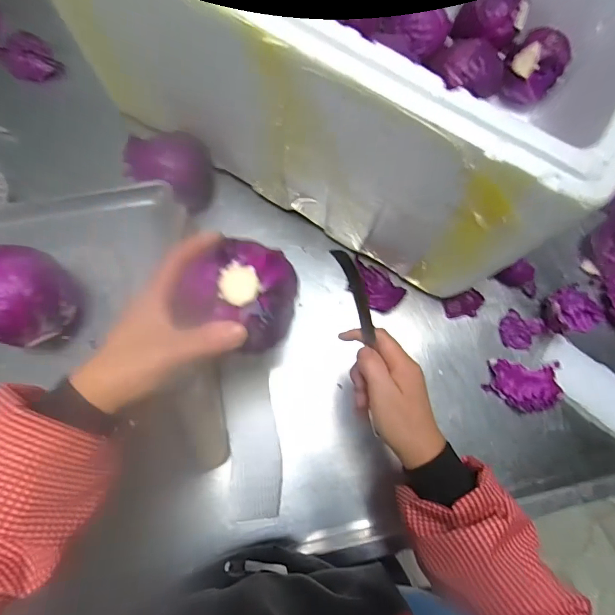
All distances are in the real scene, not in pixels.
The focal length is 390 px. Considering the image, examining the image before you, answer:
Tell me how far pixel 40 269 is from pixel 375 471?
1.442ft

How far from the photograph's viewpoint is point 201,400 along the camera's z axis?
1.474ft

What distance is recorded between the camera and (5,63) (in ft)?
1.93

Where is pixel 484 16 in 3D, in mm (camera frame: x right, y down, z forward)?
(225, -371, 504)

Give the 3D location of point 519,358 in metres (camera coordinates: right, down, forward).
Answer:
(0.284, 0.069, 0.523)

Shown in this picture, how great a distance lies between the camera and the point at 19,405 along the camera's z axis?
23.4cm

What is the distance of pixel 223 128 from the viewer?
488 mm

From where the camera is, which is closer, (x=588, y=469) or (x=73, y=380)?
(x=73, y=380)

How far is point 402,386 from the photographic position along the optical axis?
0.34 m

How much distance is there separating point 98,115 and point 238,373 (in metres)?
0.51

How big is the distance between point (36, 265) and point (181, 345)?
0.654 ft

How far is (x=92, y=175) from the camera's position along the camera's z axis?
26.59 inches

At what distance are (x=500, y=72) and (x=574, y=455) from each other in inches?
19.92

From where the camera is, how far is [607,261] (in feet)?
1.78

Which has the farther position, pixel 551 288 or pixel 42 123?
pixel 42 123

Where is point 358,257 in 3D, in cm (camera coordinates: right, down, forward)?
(7.2, -7.0, 55.3)

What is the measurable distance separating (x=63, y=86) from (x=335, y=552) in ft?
2.57

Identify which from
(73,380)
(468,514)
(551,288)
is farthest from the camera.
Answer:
(551,288)

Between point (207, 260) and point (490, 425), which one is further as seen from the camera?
point (490, 425)

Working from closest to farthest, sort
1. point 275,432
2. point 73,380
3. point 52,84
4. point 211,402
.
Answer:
1. point 73,380
2. point 211,402
3. point 275,432
4. point 52,84

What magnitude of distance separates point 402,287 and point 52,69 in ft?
2.06

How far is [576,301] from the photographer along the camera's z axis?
531mm

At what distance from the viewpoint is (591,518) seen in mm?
997
